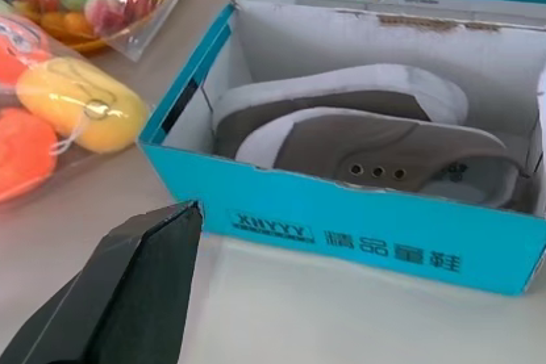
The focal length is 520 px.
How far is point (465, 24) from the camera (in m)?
0.286
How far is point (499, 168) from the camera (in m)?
0.280
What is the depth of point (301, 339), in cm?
28.6
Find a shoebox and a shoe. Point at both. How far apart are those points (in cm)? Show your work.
Shoebox: at (507, 47), depth ≈ 28.8 cm
Shoe: at (383, 88), depth ≈ 27.9 cm
Offset in the image plane ≈ 7.5 cm
Depth offset = 28.8 − 27.9 = 0.9 cm
Distance = √(offset in the image plane² + depth offset²) = √(7.5² + 0.9²) = 7.6 cm
